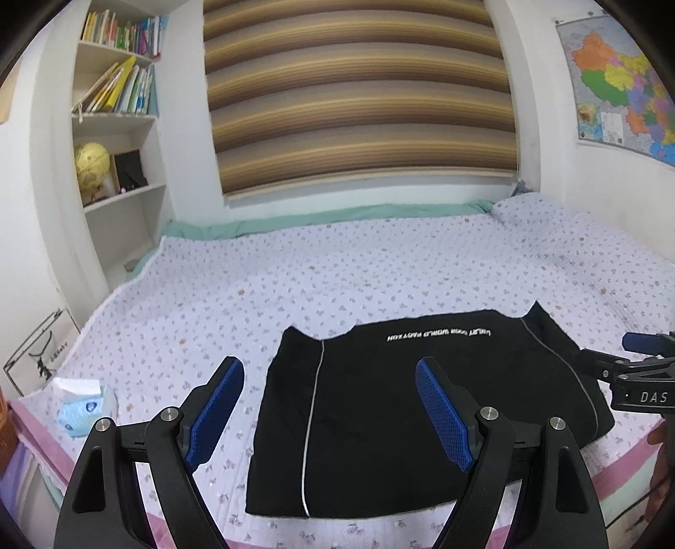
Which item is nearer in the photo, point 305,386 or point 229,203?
point 305,386

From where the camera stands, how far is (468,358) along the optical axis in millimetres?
322

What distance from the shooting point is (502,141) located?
0.894m

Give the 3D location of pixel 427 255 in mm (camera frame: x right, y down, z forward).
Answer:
(302, -105, 798)

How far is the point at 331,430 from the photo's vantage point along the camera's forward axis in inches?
10.96

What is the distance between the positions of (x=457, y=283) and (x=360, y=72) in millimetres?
906

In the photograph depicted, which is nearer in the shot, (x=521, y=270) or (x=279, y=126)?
(x=521, y=270)

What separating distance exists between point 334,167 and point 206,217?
652 millimetres

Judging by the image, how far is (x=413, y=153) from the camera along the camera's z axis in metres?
0.964

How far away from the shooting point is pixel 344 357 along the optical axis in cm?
38.4

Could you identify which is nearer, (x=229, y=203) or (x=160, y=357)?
(x=160, y=357)

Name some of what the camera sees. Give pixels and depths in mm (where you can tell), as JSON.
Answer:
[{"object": "black garment", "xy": [418, 408]}, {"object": "bookshelf", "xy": [118, 110]}, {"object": "tissue pack", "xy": [80, 412]}, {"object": "map", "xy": [620, 85]}, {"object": "yellow globe", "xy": [91, 167]}, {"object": "striped blind", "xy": [359, 93], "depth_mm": 845}]

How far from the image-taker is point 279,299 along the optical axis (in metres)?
0.683

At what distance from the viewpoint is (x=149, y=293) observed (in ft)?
2.566

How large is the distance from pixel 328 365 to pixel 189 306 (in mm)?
511

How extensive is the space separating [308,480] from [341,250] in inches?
29.57

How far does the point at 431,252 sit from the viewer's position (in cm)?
81.2

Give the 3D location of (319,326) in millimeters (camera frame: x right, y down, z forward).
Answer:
(-32, 83, 571)
